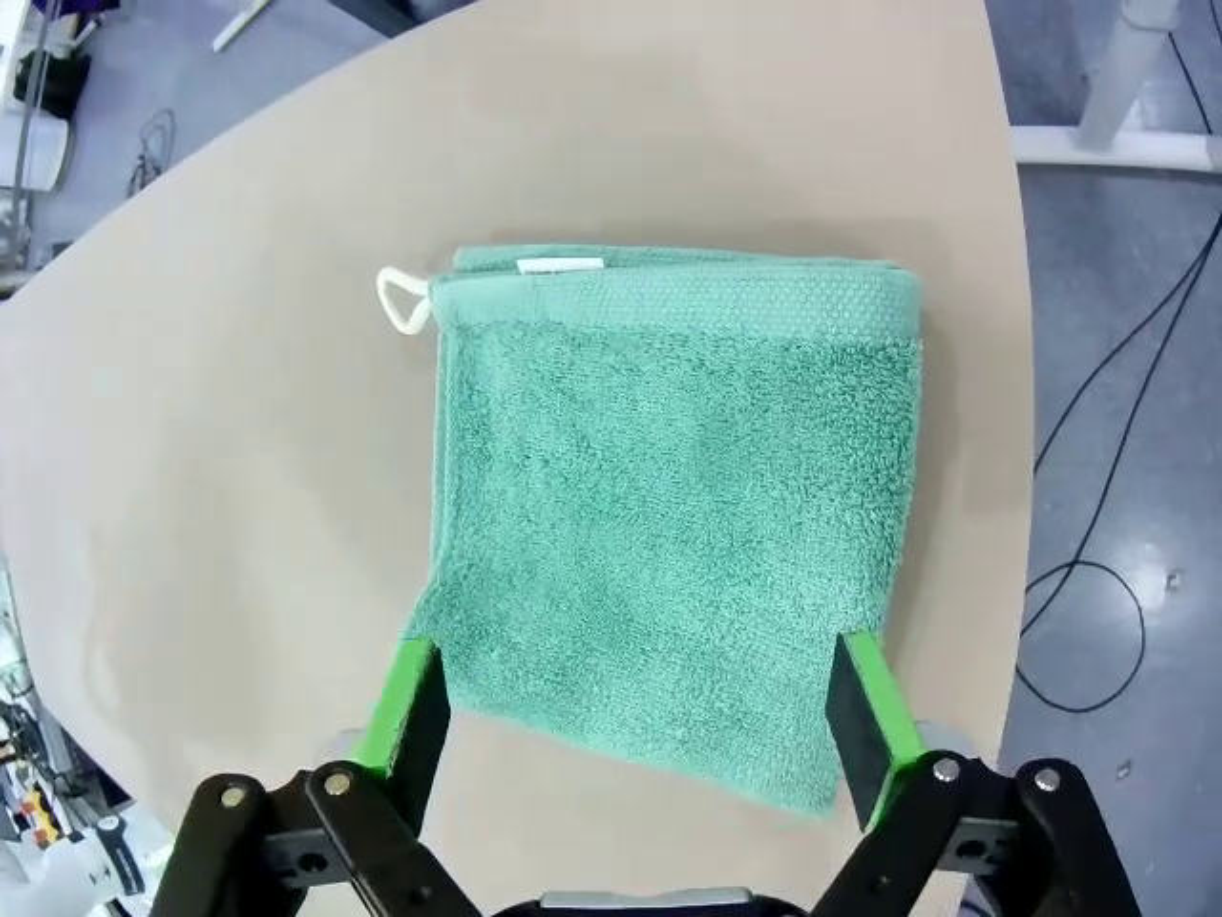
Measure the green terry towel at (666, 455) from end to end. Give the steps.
True size ≈ 17.0 cm
Endpoints: (646, 763), (681, 250)
Size in pixels = √((681 - 646)² + (763 - 250)²) = 514 px
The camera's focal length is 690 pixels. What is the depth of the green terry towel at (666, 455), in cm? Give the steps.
Depth = focal length · true size / size in pixels = 690 · 17.0 / 514 = 22.8 cm
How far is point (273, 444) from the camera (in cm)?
35.3
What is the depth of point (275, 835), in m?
0.082
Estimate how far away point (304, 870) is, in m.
0.085
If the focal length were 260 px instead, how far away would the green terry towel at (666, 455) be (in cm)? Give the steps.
Depth = focal length · true size / size in pixels = 260 · 17.0 / 514 = 8.6 cm
